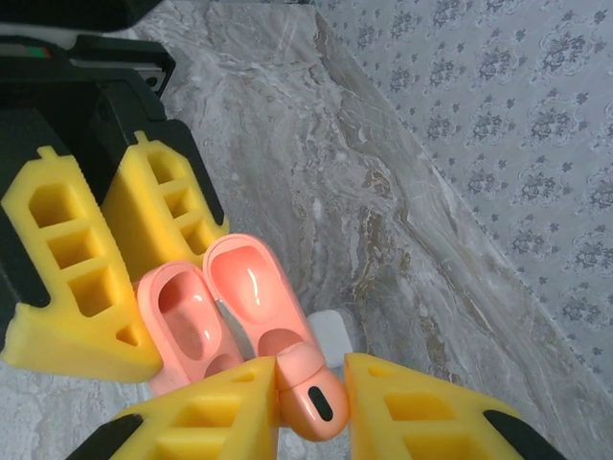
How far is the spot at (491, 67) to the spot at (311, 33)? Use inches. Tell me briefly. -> Best guess: 13in.
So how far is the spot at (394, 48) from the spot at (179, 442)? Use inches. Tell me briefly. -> ~28in
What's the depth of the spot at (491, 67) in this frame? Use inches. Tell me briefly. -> The depth is 21in.
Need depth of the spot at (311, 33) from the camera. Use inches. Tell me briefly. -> Depth: 28in.
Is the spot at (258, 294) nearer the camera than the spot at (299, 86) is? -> Yep
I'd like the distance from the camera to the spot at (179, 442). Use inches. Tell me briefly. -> About 2in.
